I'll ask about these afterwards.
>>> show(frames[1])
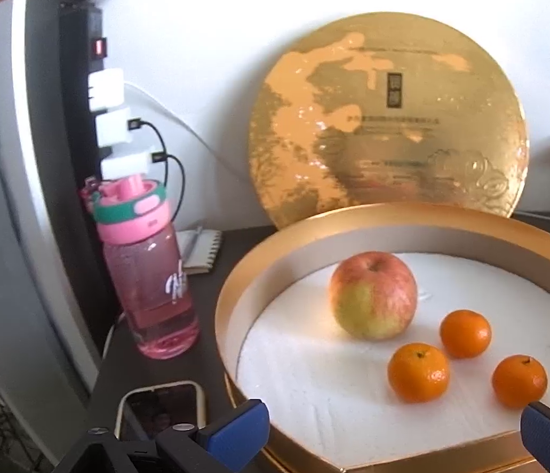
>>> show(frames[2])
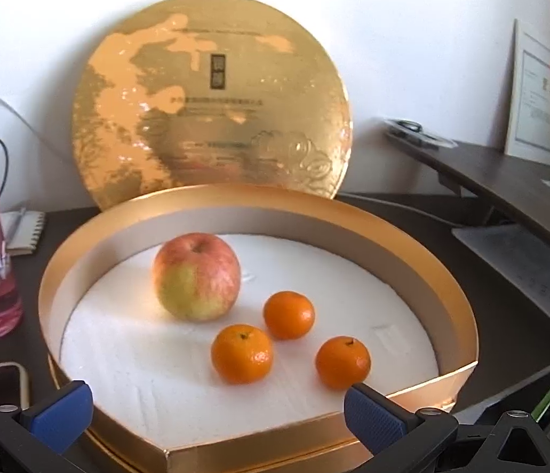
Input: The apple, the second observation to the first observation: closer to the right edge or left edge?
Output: right edge
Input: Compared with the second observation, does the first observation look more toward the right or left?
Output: left
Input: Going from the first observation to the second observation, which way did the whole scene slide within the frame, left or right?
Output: left
